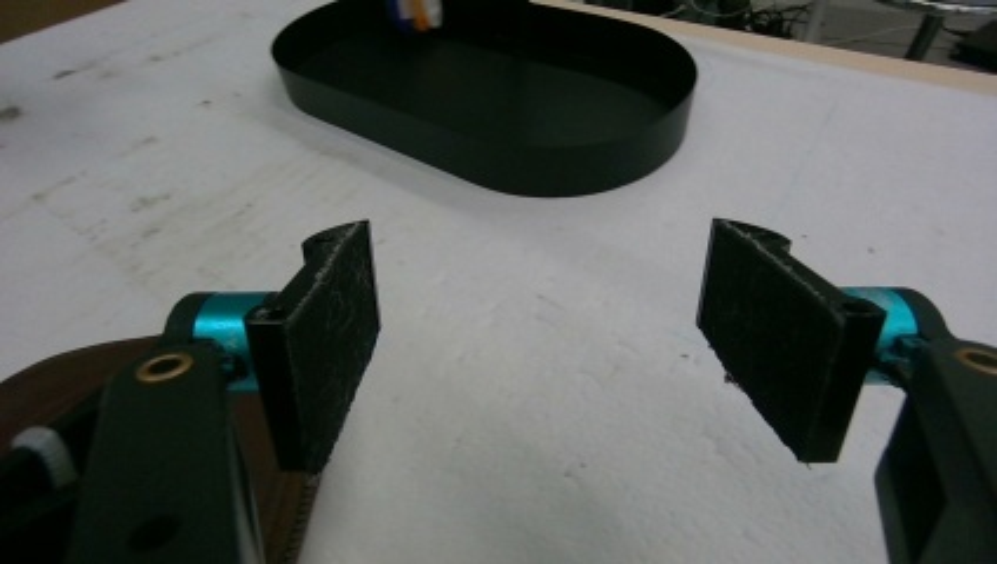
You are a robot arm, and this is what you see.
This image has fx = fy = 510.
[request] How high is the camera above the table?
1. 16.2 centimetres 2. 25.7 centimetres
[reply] 1. 16.2 centimetres
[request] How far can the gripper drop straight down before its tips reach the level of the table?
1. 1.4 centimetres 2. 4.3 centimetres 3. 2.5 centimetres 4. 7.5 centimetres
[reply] 4. 7.5 centimetres
